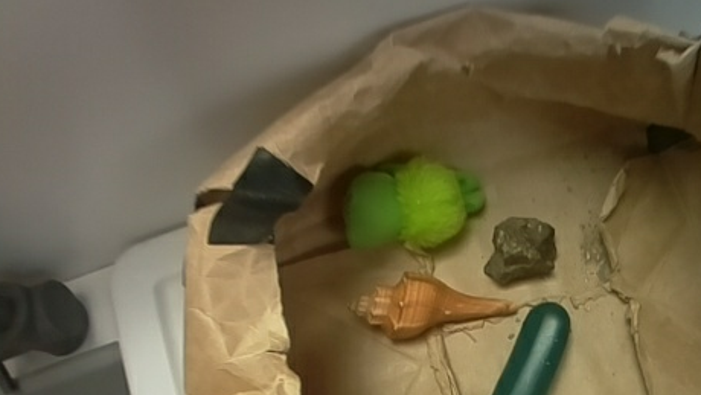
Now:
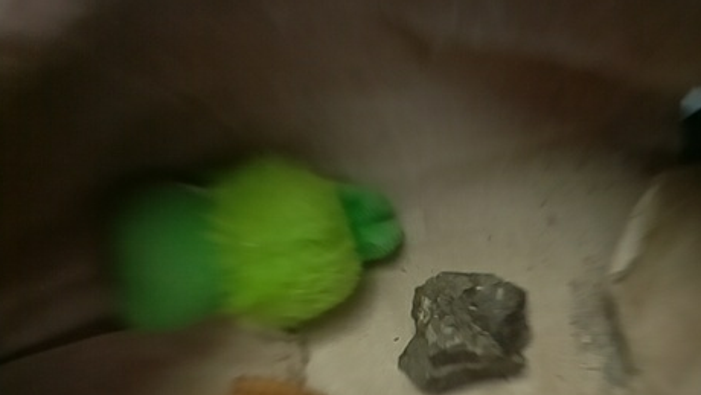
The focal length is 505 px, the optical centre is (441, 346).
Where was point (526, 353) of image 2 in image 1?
[554, 263]
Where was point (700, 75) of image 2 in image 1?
[639, 112]
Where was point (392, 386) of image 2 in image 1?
[480, 282]
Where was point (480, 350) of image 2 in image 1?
[530, 255]
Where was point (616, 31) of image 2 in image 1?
[597, 94]
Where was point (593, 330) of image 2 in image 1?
[593, 251]
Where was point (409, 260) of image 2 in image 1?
[488, 213]
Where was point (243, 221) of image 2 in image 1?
[411, 191]
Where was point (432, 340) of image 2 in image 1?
[505, 250]
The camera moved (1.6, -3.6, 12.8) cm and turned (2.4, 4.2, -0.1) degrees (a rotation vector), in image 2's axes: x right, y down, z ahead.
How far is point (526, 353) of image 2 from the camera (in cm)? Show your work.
In image 1: (554, 263)
Lens distortion: small
With the camera's turn undone = (554, 263) rotated by (-2.4, -4.2, 0.1) degrees = (515, 286)
Parallax in y = 286 − 353 = -67 px
Pixels from centre = 286 − 346 = -60 px
Depth = (focal length × move down − pixels from centre × move ahead) / parallax = (505 × (-3.6) − (-60) × 12.8) / (-67) = (-1818 − (-768)) / (-67) = -1050 / (-67) = 15.7 cm
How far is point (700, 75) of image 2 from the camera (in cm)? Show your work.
In image 1: (639, 112)
Lens distortion: too large to triangulate
Depth ≈ 10.9 cm
